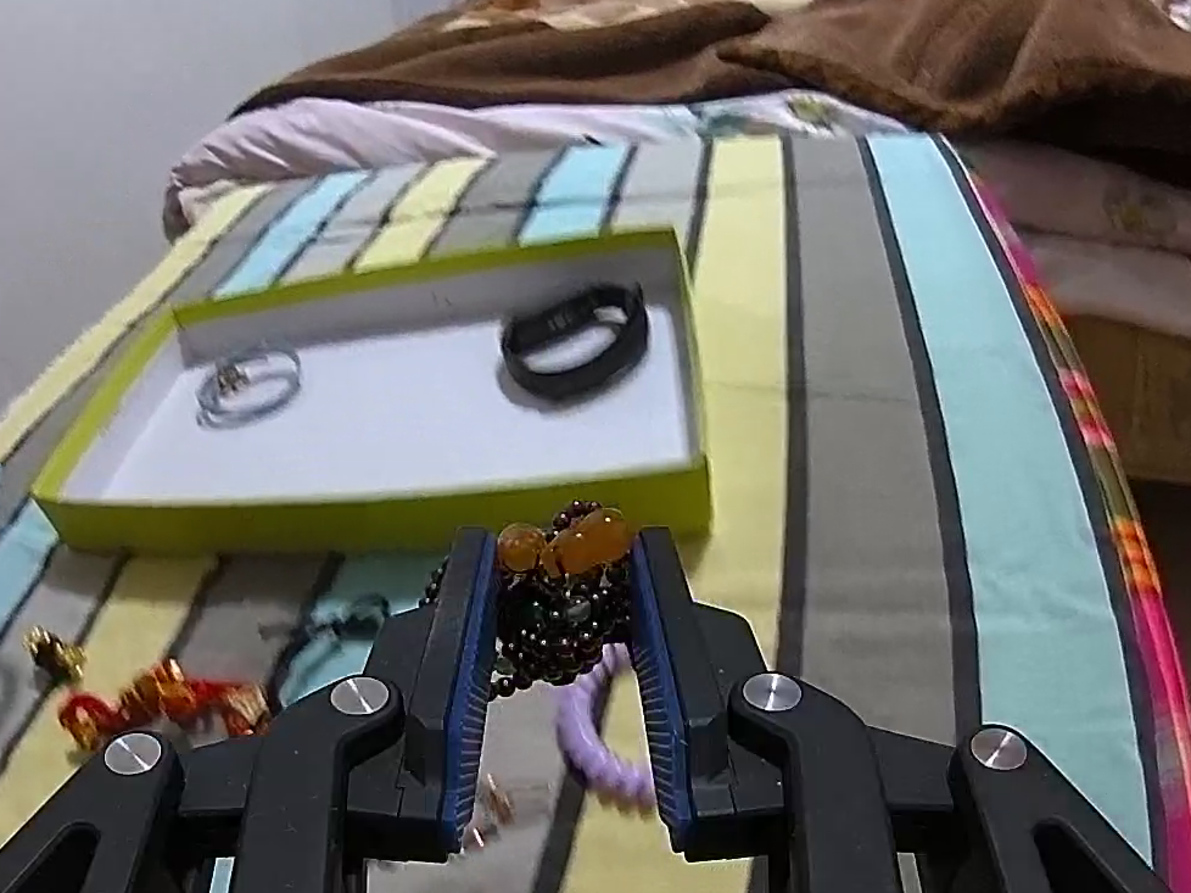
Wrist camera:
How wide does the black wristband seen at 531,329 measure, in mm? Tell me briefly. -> roughly 61mm
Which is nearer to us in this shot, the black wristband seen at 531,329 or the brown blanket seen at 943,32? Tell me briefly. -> The black wristband, I think.
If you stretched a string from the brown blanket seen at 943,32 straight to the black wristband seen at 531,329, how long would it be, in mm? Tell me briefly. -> Approximately 538mm.
